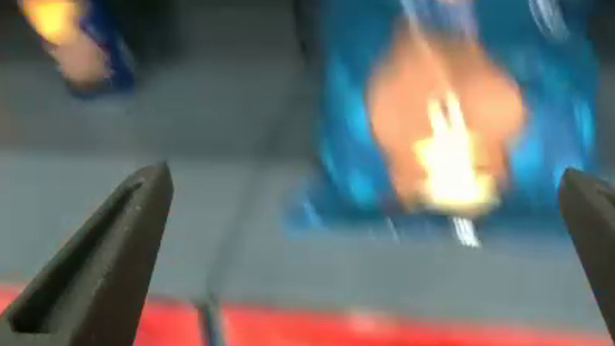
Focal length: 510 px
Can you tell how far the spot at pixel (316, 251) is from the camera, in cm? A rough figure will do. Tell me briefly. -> Measured from the camera, the spot at pixel (316, 251) is 32 centimeters away.
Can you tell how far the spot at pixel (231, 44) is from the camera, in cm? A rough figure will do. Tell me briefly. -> Measured from the camera, the spot at pixel (231, 44) is 51 centimeters away.
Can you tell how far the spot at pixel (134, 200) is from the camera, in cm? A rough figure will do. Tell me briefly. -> Measured from the camera, the spot at pixel (134, 200) is 11 centimeters away.
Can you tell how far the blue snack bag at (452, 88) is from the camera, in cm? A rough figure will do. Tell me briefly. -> Measured from the camera, the blue snack bag at (452, 88) is 26 centimeters away.
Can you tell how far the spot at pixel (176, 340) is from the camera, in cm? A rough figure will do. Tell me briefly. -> Measured from the camera, the spot at pixel (176, 340) is 31 centimeters away.
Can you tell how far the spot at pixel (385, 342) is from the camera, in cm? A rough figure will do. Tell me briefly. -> Measured from the camera, the spot at pixel (385, 342) is 28 centimeters away.
